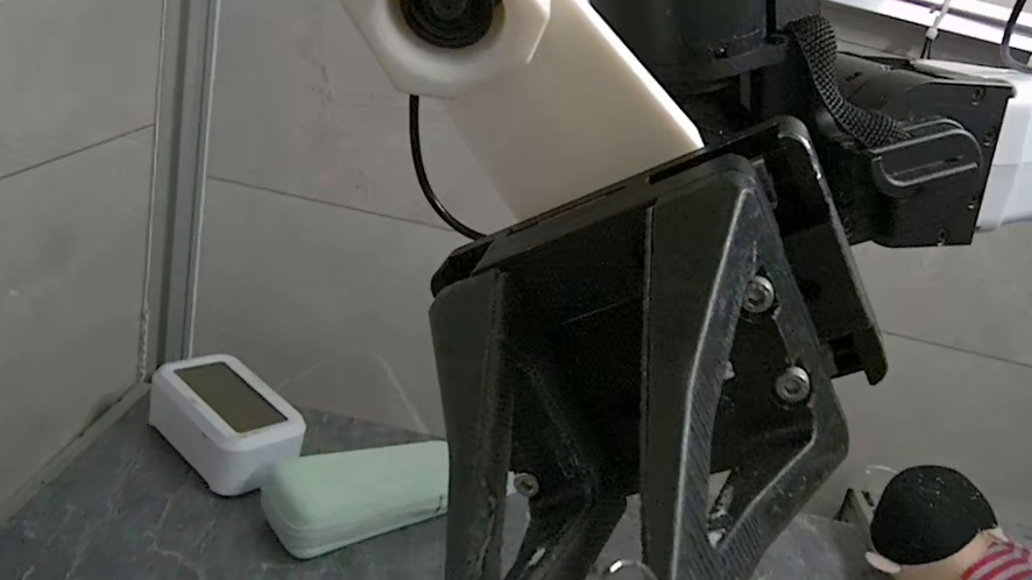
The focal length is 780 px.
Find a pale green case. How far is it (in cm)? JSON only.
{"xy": [354, 495], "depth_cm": 60.4}
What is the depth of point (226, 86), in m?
0.728
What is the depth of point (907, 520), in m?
0.708
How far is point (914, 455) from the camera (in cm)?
84.5
